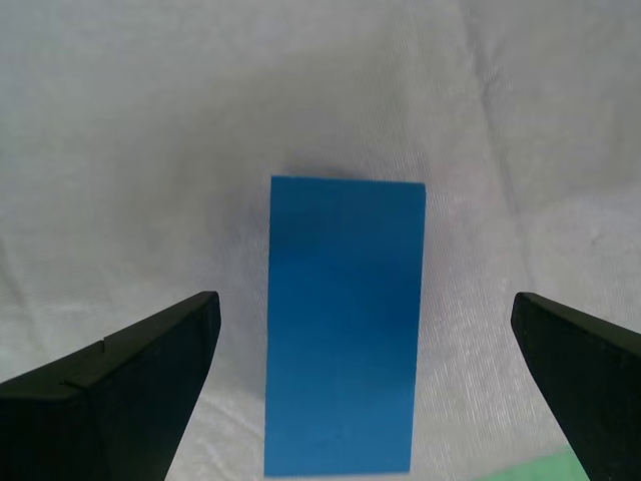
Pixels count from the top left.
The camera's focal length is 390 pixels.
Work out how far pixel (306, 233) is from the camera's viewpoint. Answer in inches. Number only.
3.8
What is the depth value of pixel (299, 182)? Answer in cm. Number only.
9.6
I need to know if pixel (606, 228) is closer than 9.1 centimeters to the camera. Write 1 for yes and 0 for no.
0
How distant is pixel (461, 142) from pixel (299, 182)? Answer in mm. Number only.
72
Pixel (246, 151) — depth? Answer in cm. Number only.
13.3
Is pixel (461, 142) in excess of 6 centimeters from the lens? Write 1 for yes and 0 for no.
1
